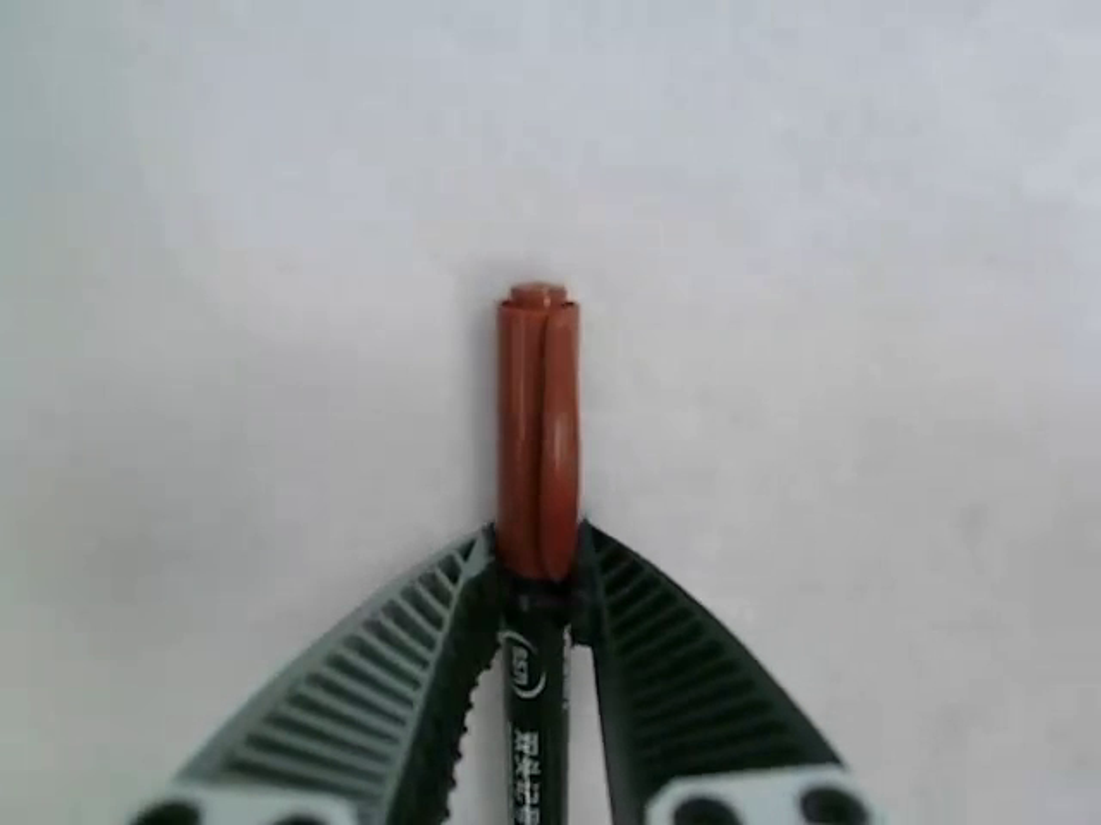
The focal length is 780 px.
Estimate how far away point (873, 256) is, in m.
0.120
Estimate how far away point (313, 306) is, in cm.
12.5
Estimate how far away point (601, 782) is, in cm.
14.8
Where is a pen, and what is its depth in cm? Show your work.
Location: (537, 317)
Endpoints: (497, 554), (573, 554)
Size in pixels = 573 − 497 = 76 px
Physical size ≈ 1.2 cm
Depth = focal length × physical size ÷ size in pixels = 780 × 1.2 ÷ 76 = 12.3 cm
